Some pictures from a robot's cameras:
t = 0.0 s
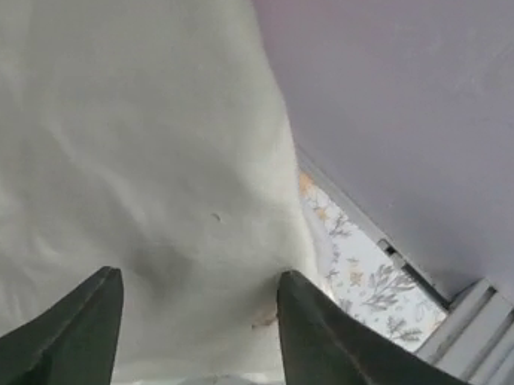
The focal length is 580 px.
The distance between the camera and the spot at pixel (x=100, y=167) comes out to 16.5 cm.
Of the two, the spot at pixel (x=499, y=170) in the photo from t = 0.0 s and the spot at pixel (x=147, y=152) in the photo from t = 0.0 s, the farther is the spot at pixel (x=499, y=170) in the photo from t = 0.0 s.
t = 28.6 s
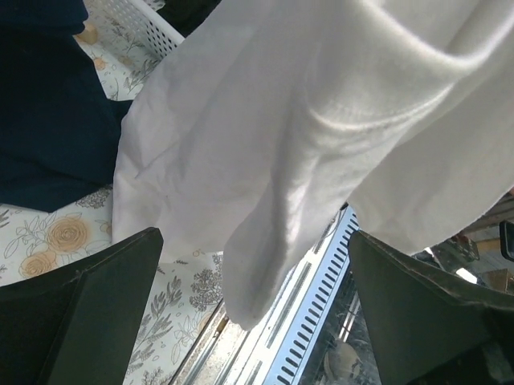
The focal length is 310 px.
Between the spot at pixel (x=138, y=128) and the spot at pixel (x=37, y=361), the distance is 23.0 cm.
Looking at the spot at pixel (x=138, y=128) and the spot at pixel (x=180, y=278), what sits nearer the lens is the spot at pixel (x=138, y=128).
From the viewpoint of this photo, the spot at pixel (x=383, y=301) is 11.0 cm away.
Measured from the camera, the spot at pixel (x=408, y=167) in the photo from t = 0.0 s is 60.9 cm away.
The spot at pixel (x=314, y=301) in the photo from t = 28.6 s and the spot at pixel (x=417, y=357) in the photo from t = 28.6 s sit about 34.4 cm from each other.
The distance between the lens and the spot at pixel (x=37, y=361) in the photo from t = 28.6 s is 6.9 cm.
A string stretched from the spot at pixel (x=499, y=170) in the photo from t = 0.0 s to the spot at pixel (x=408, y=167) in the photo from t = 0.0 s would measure 9.1 cm.
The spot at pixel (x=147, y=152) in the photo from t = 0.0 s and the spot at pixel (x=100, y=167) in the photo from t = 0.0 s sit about 1.6 cm from each other.
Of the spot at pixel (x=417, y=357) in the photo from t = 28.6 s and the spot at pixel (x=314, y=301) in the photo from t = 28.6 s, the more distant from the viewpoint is the spot at pixel (x=314, y=301) in the photo from t = 28.6 s.
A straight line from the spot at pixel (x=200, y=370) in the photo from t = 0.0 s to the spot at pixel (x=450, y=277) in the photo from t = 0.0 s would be 50.4 cm long.
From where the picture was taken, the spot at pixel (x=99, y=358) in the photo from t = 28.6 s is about 9.4 cm away.
